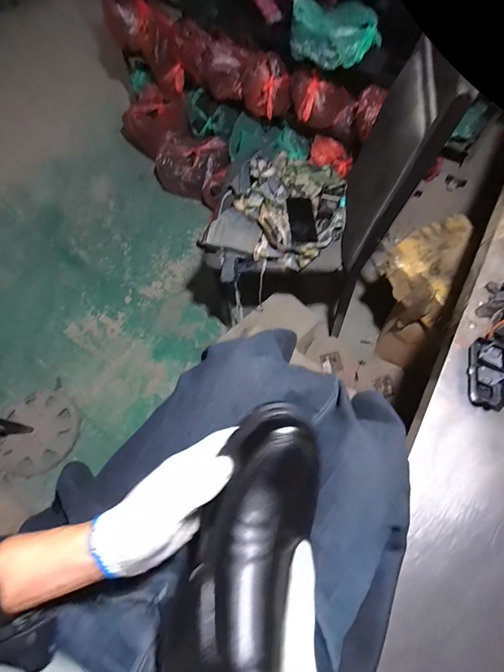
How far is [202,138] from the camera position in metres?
1.557

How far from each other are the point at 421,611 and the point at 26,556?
46.4cm

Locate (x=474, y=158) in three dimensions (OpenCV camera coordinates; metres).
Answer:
(1.076, -0.853, 1.577)

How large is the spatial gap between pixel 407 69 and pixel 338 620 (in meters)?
0.998

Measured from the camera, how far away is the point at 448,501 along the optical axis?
458mm

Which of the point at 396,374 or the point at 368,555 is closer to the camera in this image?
the point at 368,555

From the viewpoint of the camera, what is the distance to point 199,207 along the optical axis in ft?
5.088

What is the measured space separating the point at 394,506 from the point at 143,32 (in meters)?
1.844

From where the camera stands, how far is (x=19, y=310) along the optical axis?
142.6 cm

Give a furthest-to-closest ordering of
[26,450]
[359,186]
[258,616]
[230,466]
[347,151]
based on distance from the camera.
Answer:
[347,151] > [26,450] > [359,186] > [230,466] > [258,616]

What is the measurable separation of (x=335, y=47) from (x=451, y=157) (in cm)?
86.0

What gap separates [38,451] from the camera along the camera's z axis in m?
1.148

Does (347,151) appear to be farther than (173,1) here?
No

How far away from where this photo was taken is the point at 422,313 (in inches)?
36.25

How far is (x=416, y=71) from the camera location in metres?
0.679

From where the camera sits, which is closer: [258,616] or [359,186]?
[258,616]

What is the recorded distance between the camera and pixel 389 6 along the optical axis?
122.6cm

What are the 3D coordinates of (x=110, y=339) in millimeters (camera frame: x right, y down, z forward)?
(-581, 16, 1342)

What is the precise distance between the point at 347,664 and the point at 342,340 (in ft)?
3.311

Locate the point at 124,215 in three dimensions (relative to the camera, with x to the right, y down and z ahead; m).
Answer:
(-0.595, -0.559, 1.548)

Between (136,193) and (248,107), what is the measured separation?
0.625m

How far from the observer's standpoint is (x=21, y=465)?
44.85 inches

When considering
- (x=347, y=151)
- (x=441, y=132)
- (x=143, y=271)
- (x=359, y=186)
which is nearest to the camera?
(x=441, y=132)
